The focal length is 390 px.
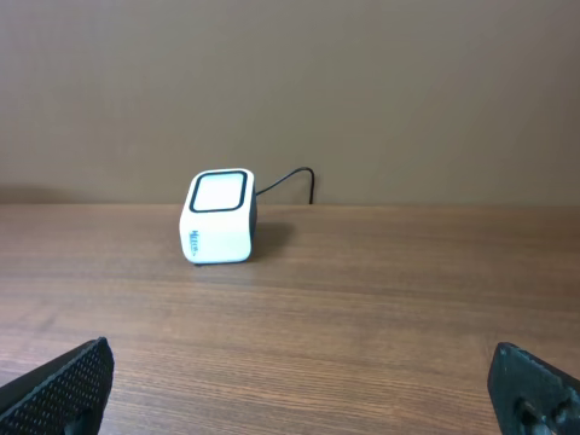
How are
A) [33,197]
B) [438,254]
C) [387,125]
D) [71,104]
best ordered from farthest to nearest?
[33,197]
[71,104]
[387,125]
[438,254]

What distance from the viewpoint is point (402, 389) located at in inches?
11.97

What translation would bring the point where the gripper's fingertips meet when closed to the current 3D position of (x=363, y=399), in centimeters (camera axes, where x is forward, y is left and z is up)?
(20.5, -5.4, -10.6)

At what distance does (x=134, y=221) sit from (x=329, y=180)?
328 millimetres

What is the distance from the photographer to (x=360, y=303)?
40.4 centimetres

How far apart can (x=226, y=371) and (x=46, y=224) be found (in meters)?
0.51

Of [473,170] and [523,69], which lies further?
[473,170]

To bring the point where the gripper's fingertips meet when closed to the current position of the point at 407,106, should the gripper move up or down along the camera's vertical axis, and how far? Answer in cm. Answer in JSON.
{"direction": "up", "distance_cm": 19.0}

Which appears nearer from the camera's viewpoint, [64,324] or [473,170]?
[64,324]

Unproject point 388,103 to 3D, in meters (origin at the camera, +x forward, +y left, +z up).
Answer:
(0.548, -0.139, 0.161)

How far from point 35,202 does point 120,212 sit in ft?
0.75

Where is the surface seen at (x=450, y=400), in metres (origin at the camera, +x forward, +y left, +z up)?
(0.291, -0.121, -0.138)

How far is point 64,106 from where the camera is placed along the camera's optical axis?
2.212ft

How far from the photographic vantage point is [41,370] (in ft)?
0.25

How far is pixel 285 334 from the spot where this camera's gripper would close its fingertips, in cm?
29.0

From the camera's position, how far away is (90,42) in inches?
24.01

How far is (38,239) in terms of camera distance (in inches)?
24.71

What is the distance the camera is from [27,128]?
713mm

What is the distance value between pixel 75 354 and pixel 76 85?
0.69 meters

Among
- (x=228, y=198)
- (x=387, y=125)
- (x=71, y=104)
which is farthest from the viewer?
(x=71, y=104)

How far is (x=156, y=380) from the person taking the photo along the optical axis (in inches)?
13.37

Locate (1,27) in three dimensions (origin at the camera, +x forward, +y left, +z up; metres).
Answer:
(0.632, 0.459, 0.304)

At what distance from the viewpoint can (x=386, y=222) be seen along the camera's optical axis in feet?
1.85

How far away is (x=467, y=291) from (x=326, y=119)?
12.31 inches

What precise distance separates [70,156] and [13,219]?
151mm

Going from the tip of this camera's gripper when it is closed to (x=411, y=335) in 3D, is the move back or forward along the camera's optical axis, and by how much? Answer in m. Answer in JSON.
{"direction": "forward", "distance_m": 0.261}

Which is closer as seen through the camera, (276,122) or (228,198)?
(228,198)
